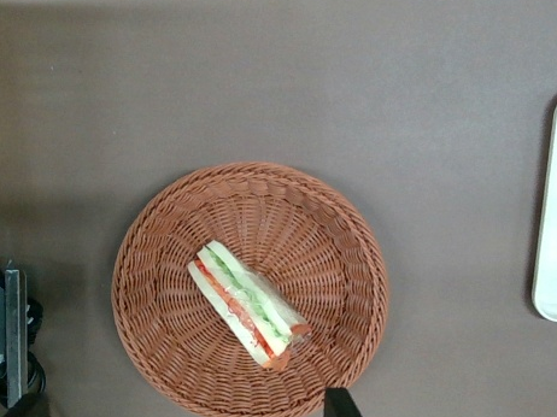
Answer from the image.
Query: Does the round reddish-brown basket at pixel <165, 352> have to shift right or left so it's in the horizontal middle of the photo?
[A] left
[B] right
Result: B
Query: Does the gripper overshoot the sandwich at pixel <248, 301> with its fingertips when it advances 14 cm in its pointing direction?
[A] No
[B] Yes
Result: A
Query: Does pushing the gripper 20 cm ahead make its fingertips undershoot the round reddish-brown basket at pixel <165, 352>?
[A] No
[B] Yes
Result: B
